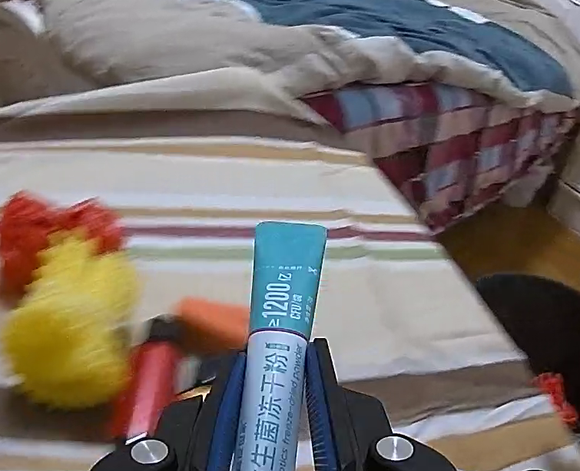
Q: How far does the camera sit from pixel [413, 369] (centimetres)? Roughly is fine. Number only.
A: 23
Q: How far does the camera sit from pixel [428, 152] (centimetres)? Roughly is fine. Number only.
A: 83
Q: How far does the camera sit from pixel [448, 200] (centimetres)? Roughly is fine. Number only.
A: 101
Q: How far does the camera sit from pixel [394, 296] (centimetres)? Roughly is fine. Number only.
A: 28
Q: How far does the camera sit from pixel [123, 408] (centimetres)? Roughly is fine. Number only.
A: 17
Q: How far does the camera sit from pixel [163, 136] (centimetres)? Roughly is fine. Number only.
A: 39
